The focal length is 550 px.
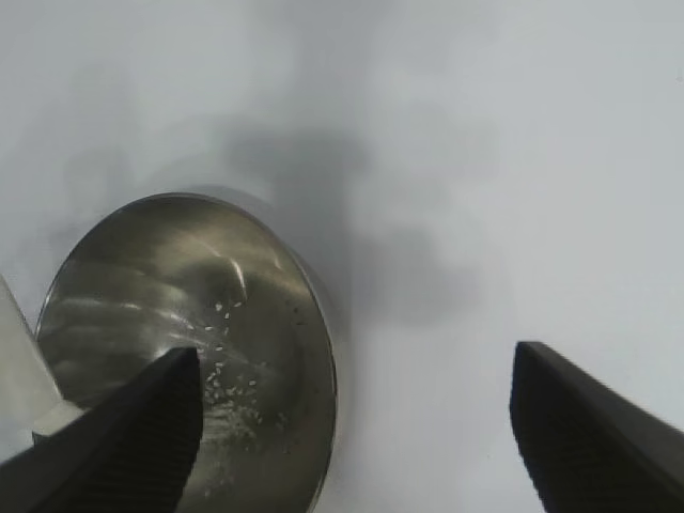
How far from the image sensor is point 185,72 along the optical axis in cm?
42.1

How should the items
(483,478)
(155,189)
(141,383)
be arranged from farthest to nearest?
(155,189) > (483,478) > (141,383)

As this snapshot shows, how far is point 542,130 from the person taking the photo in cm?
32.0

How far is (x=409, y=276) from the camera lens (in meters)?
0.333

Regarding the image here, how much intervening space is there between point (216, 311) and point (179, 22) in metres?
0.232

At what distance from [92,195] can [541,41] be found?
0.341 m

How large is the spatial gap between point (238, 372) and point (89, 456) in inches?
11.29

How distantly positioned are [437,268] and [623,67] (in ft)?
0.502

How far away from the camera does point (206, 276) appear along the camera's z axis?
363mm

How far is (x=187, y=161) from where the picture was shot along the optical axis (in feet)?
1.331

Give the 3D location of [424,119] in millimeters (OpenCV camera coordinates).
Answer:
(50, -79, 347)

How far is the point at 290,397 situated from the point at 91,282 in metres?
0.136

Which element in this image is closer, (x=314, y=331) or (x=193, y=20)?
(x=314, y=331)

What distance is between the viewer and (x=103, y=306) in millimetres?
329

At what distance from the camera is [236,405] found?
354mm

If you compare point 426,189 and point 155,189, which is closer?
point 426,189

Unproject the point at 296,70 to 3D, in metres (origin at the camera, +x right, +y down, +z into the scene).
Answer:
(-0.035, -0.123, 0.386)

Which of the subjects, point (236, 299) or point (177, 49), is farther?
point (177, 49)

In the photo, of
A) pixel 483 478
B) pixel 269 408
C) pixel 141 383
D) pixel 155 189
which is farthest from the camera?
pixel 155 189

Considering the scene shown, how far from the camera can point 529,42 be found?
1.089 ft

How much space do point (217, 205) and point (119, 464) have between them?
217 mm

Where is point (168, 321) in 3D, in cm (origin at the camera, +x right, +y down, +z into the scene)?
(-11.6, 5.0, 36.0)

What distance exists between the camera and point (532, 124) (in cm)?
32.3
